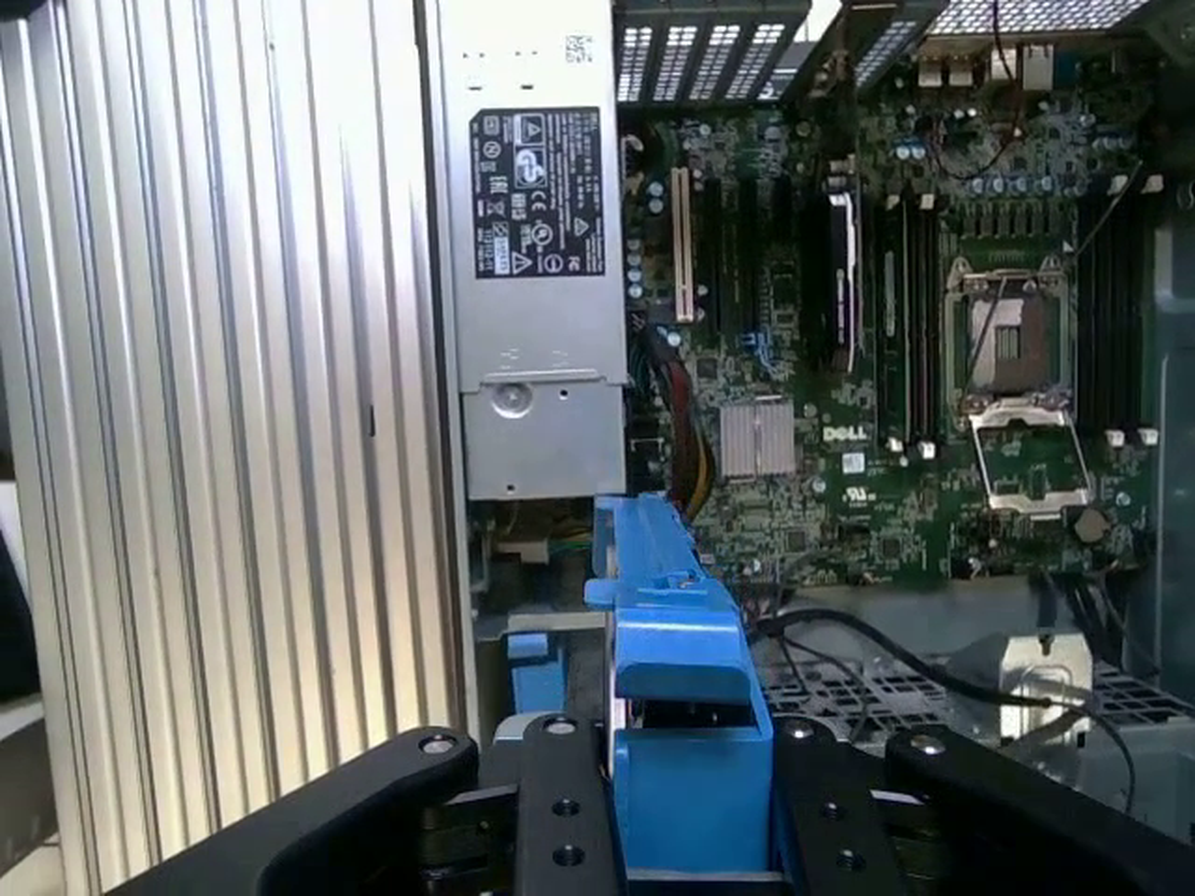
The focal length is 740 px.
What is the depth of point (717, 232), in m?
0.436
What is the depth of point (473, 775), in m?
0.107
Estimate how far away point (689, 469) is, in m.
0.383
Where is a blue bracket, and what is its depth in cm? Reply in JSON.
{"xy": [691, 784], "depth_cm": 10.2}
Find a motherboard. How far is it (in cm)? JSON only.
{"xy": [889, 312], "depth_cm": 43.7}
